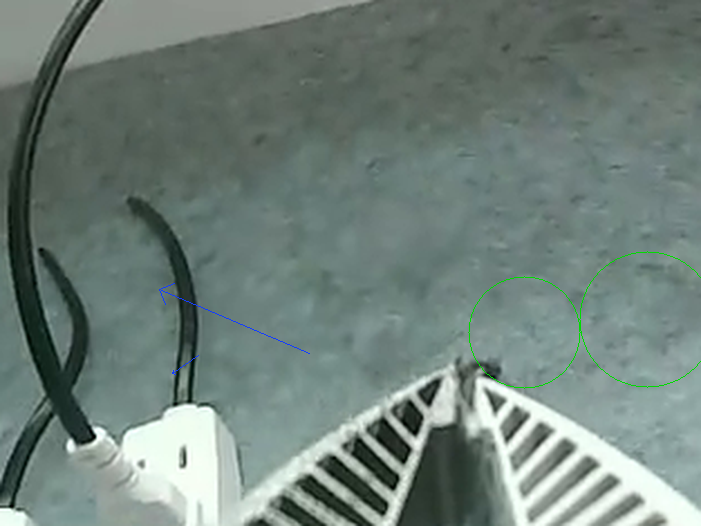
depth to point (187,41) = 48.7 centimetres
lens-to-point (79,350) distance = 34.9 centimetres
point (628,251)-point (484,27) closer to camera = Point (628,251)
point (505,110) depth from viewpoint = 37.5 centimetres
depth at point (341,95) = 41.6 centimetres
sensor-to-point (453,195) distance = 34.9 centimetres
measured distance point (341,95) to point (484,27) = 6.7 centimetres
